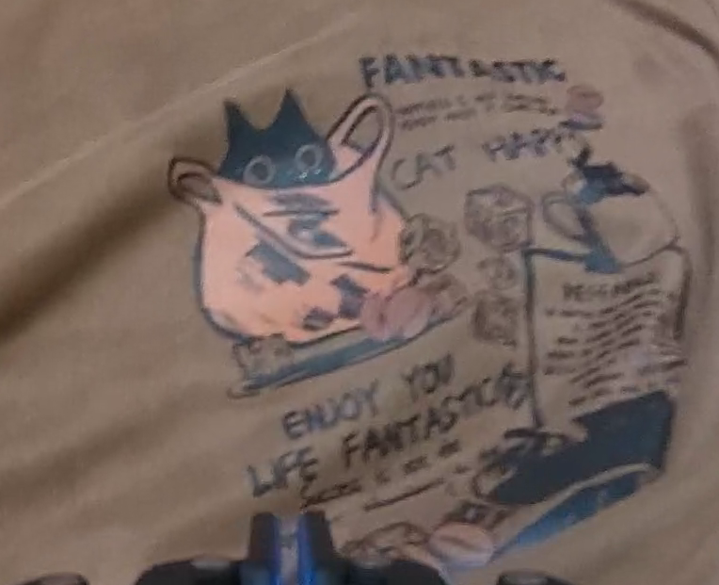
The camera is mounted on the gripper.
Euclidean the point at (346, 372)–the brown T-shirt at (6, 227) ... 12 centimeters
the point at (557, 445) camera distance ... 23 centimeters
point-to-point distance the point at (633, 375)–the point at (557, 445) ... 4 centimeters
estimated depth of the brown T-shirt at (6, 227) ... 21 centimeters
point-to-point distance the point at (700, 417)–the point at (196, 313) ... 19 centimeters
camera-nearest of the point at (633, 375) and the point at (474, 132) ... The point at (633, 375)
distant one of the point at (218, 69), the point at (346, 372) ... The point at (218, 69)
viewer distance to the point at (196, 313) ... 22 centimeters
